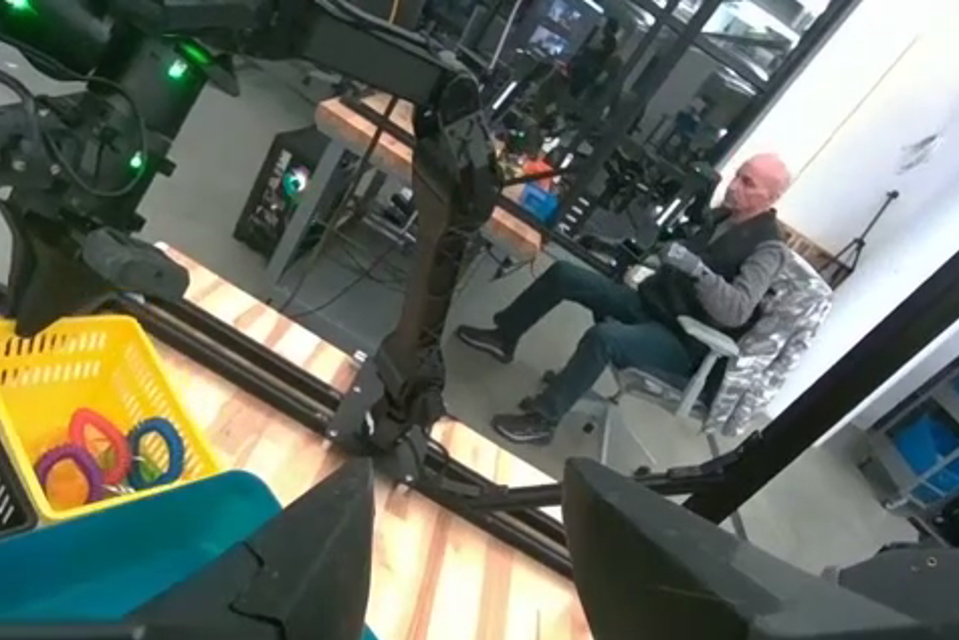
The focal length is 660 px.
| camera-to-yellow tray at (85, 364) distance (millimeters) | 470 |
| offset from gripper axis to the blue tray at (77, 572) (millimeters; count left and down as positive) | (201, 177) |
| L/R of the yellow tray at (85, 364) w.r.t. gripper | left |
| fingertips to the blue tray at (77, 572) along approach axis (millimeters) | 208 |
